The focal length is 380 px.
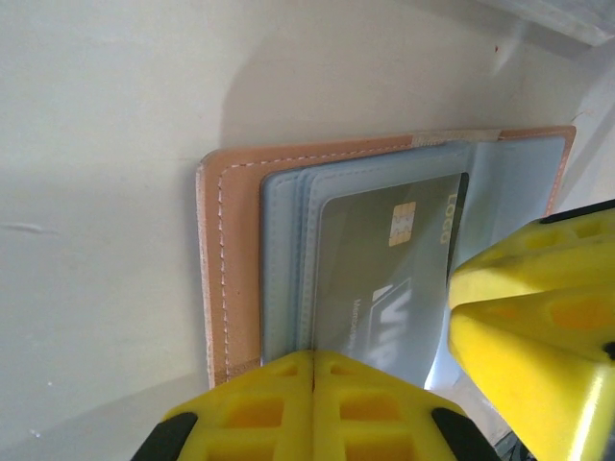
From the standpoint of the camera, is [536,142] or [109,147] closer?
[109,147]

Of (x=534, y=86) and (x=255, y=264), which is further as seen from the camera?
(x=534, y=86)

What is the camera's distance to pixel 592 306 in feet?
0.26

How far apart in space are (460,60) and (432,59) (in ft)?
0.04

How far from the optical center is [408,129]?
4.04 inches

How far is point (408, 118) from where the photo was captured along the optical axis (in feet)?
0.33

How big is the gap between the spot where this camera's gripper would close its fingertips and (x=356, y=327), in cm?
1.7

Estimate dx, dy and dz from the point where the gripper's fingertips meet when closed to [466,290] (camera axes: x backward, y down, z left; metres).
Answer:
(-0.021, -0.016, -0.047)

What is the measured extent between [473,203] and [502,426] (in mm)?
231

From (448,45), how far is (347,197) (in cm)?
5.4

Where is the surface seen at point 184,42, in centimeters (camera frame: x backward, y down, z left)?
(-6.2, -3.1, 2.0)

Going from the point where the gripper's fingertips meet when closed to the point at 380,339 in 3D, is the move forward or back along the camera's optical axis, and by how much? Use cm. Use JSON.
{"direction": "forward", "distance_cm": 1.9}

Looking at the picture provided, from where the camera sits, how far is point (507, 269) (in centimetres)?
10.6

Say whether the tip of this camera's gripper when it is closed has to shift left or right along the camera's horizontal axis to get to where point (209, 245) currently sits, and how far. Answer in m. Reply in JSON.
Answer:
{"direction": "left", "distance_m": 0.021}

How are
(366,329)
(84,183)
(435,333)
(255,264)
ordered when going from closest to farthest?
(84,183) → (255,264) → (366,329) → (435,333)

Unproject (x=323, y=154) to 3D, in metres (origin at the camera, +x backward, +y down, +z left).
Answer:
(-0.085, -0.017, -0.003)

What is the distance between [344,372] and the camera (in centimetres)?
8.0

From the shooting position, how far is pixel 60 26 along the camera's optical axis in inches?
2.04

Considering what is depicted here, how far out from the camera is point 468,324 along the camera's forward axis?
0.09m

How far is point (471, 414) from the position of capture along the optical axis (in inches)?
8.64

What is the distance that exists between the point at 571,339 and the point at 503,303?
0.062 feet

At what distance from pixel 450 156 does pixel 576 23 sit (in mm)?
87

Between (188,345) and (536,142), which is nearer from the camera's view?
(188,345)

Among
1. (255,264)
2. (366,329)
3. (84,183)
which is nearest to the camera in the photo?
(84,183)

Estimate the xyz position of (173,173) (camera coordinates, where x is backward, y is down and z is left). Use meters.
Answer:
(-0.068, -0.010, 0.024)

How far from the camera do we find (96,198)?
0.06 meters

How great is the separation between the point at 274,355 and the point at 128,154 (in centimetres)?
5.5
